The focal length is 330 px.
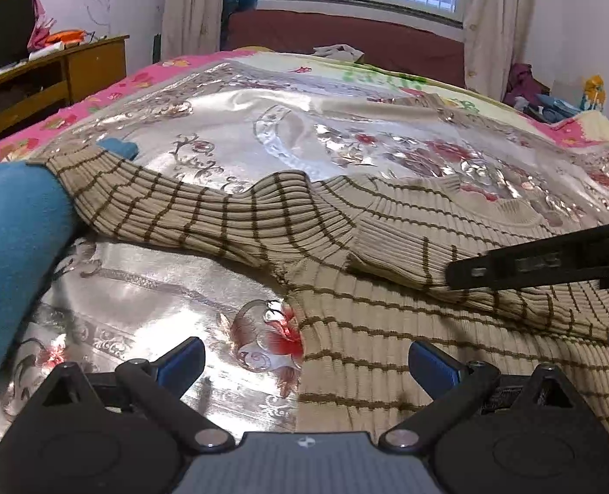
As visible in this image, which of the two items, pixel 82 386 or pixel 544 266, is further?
pixel 544 266

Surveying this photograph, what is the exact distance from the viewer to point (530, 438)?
0.05 meters

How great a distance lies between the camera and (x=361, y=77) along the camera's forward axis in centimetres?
95.0

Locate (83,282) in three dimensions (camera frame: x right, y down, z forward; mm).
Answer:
(-163, 24, 199)

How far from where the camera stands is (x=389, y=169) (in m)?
0.39

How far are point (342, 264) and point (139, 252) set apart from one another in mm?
154

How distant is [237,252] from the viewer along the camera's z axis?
22.2cm

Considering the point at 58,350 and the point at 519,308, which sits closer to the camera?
the point at 58,350

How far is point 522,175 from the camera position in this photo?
464 millimetres

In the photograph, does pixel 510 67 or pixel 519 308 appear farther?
pixel 510 67

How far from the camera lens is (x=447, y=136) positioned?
0.56m

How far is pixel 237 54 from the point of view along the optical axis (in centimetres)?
109.6

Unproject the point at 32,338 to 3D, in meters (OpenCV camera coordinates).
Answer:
(-0.194, 0.061, 0.164)

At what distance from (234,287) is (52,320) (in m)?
0.14

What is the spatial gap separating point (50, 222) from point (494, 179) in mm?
548

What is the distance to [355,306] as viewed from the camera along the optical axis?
0.691 feet

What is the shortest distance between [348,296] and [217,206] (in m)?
0.13

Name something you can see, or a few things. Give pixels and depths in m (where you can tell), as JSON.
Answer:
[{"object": "silvery flowered bedspread", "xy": [138, 278], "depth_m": 0.206}, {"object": "striped sweater", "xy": [391, 347], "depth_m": 0.188}, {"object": "folded sleeve", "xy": [412, 261], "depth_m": 0.241}, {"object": "blue garment", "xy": [5, 268]}]
